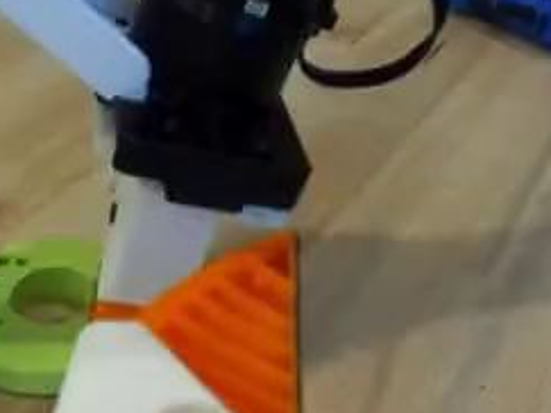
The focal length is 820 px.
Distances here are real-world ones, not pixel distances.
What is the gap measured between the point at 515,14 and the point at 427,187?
246 mm

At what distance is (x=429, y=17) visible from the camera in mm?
713

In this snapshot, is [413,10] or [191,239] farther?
[413,10]

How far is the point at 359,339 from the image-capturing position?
1.301 ft

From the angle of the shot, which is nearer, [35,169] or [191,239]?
[191,239]

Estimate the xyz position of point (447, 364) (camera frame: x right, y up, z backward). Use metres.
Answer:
(0.082, -0.075, -0.388)

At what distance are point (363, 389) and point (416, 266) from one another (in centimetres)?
9.5

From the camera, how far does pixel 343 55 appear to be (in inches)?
25.12

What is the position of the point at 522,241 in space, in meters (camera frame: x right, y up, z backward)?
(0.142, -0.020, -0.469)

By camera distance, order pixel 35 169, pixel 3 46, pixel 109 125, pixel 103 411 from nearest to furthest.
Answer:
pixel 103 411
pixel 109 125
pixel 35 169
pixel 3 46

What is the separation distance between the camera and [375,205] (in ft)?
1.59

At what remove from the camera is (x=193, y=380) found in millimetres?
145

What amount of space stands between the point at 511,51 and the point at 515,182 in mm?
197

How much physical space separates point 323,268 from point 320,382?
7.8 centimetres

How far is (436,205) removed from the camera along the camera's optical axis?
19.31 inches

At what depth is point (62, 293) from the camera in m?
0.40

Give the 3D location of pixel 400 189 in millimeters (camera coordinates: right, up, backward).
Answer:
(76, 10, -500)

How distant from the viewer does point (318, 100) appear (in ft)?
1.90

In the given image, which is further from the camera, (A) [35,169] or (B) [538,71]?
(B) [538,71]

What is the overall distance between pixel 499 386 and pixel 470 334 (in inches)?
1.32

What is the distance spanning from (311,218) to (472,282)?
0.317ft

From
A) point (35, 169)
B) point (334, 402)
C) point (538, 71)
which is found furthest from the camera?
point (538, 71)

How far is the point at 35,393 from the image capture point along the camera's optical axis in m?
0.35
